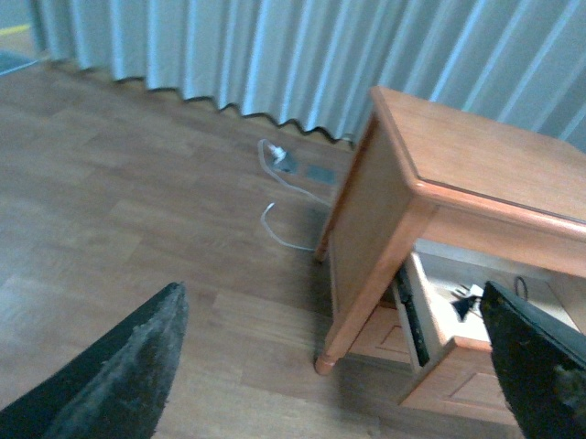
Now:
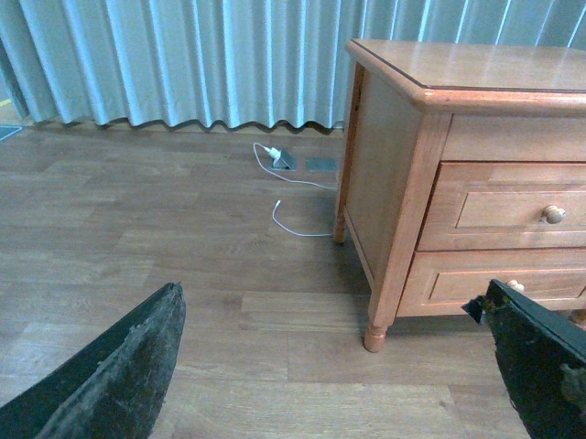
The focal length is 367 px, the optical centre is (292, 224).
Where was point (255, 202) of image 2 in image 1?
[248, 199]
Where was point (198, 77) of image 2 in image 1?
[222, 58]
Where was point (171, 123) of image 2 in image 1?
[186, 95]
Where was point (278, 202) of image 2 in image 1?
[271, 205]
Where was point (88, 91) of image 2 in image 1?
[110, 43]
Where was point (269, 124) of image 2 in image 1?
[280, 121]
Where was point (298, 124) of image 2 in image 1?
[307, 128]
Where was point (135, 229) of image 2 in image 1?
[130, 200]
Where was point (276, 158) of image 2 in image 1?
[278, 158]
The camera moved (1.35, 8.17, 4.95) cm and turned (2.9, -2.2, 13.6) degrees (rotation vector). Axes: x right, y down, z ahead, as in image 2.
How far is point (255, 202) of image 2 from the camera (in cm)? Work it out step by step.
Same point in image 1: (248, 199)
Lens distortion: small
Corrected for the turn = (248, 199) rotated by (-2.9, 2.2, -13.6) degrees = (260, 227)
Parallax in y = 227 - 202 = 25 px
Pixels from centre = 227 - 224 = 3 px
Depth = (focal length * move down - pixels from centre * move ahead) / parallax = (367 * 8.17 - 3 * 4.95) / 25 = (2998.39 - 14.85) / 25 = 2983.54 / 25 = 119.3 cm
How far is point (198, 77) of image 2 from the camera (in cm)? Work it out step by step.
Same point in image 1: (222, 58)
Lens distortion: small
Corrected for the turn = (222, 58) rotated by (-2.9, 2.2, -13.6) degrees = (204, 100)
Parallax in y = 100 - 77 = 23 px
Pixels from centre = 100 - 224 = -124 px
Depth = (focal length * move down - pixels from centre * move ahead) / parallax = (367 * 8.17 - (-124) * 4.95) / 23 = (2998.39 - (-613.8)) / 23 = 3612.19 / 23 = 157.1 cm
